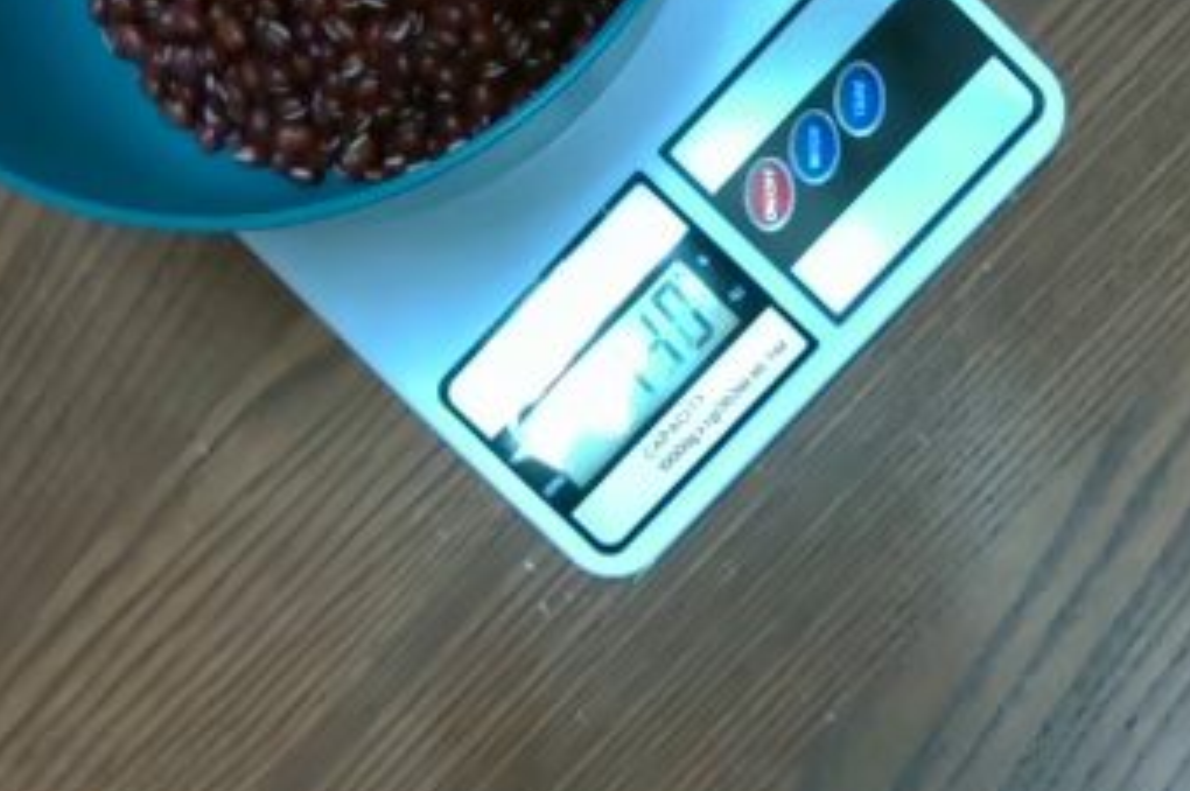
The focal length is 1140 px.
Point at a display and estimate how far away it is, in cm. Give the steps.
Pixel: (680, 323)
Endpoints: (541, 461), (710, 292)
Apparent size = sqrt((710 - 541)**2 + (461 - 292)**2) = 239 px
True size ~ 5.3 cm
Distance = focal length * true size / apparent size = 1140 * 5.3 / 239 = 25.3 cm
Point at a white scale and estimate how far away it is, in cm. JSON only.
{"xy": [610, 306], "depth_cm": 25.4}
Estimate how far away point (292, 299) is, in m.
0.281
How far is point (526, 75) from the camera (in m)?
0.228
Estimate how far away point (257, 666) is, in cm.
28.0
